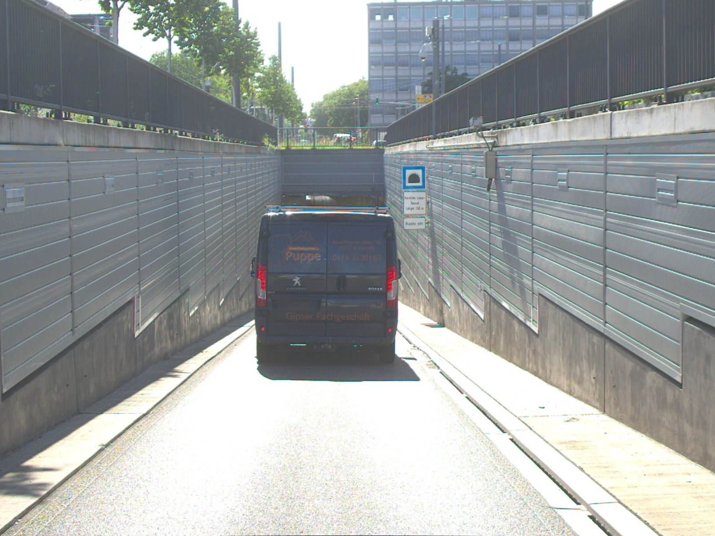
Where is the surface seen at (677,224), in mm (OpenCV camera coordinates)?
(2381, -326, 11430)

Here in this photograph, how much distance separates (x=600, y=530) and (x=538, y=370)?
11.0 meters

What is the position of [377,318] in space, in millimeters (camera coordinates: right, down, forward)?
(273, 680, 20945)

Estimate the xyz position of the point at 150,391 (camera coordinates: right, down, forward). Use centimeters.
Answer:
(-229, 137, 1697)

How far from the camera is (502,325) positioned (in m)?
24.2

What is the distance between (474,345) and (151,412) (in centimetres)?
1334

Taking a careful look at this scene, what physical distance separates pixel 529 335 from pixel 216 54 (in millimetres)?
29664

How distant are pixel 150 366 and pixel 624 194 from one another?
7383 mm

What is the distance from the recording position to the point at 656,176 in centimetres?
1218

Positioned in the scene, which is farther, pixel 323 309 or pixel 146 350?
pixel 323 309

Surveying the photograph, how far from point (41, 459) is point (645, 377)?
4.99m

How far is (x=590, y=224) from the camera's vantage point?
15.5 metres

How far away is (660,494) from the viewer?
9673 mm

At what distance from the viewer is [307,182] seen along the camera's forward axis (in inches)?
2902

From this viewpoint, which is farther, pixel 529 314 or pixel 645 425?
pixel 529 314

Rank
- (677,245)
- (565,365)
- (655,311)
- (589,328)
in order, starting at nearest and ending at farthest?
(677,245), (655,311), (589,328), (565,365)

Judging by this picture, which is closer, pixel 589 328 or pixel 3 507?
pixel 3 507

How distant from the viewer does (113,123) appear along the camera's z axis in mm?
17357

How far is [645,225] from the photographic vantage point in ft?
41.4

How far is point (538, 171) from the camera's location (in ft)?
64.4

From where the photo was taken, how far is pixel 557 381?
1787 centimetres

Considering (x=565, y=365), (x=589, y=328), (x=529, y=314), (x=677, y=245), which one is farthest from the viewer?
(x=529, y=314)

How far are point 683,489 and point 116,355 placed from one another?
7.55m
